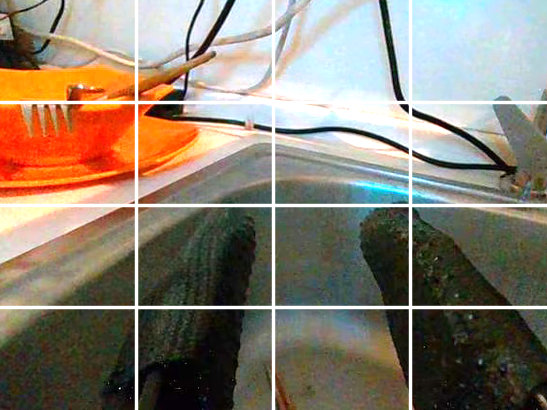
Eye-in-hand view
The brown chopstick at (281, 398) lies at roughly 32.9 cm from the camera.
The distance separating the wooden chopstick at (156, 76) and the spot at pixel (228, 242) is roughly 20.2 cm.
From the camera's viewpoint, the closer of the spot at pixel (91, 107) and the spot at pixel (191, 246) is the spot at pixel (191, 246).
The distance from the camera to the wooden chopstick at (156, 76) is 24.8 cm.
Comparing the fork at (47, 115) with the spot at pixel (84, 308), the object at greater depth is the fork at (47, 115).
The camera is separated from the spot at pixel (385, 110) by 40.0 cm.
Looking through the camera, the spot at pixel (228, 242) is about 8.1 cm away.
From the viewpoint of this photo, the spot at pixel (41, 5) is 53.6 cm away.
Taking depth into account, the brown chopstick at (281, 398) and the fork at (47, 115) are 27.7 cm apart.
